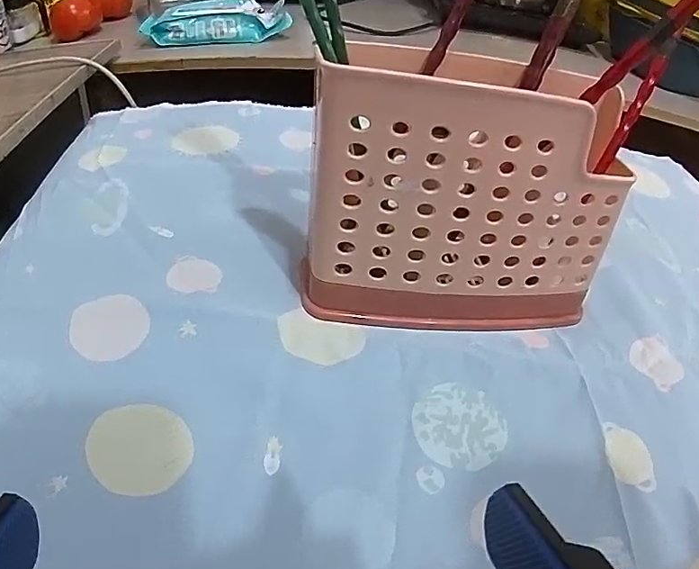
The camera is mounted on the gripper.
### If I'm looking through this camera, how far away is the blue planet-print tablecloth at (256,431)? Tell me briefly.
About 0.258 metres.

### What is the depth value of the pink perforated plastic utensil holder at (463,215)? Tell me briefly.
About 0.285 metres.

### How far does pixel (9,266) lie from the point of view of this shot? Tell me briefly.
0.328 metres.

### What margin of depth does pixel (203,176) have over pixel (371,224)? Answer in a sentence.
The gap is 0.142 metres.

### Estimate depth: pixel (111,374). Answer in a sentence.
It's about 0.273 metres away.

